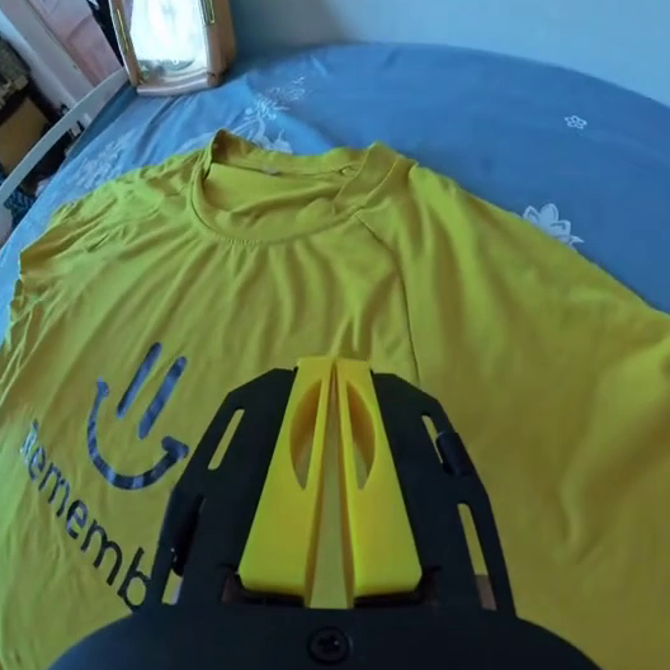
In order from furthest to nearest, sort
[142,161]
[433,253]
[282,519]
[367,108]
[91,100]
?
1. [91,100]
2. [142,161]
3. [367,108]
4. [433,253]
5. [282,519]

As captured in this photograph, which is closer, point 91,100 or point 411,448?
point 411,448

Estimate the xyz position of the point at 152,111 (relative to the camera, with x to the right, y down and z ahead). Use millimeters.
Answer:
(-428, -548, 698)

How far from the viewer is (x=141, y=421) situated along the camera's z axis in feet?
0.965

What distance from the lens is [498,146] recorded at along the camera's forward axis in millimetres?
321

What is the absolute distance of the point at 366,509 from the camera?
2.68 inches

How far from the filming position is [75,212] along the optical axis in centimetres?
56.5

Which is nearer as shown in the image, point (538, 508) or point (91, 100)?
point (538, 508)

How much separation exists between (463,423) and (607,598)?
155 millimetres

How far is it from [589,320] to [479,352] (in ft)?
0.283

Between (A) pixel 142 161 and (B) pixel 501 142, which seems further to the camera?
(A) pixel 142 161

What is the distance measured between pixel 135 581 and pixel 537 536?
12.36 inches

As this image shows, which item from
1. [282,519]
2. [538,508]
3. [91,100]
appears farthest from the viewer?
[91,100]

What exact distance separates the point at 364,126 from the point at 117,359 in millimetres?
390

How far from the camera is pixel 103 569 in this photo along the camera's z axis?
237 mm

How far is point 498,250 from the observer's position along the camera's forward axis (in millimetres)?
261

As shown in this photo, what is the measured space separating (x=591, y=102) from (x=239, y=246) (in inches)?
18.40

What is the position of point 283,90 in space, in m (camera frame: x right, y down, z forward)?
(-0.081, -0.405, 0.511)

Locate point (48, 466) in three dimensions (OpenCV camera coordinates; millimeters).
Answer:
(-327, 141, 305)

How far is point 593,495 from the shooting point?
0.567 feet

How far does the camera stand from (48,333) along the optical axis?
15.86 inches

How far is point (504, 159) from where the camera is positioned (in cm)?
31.1
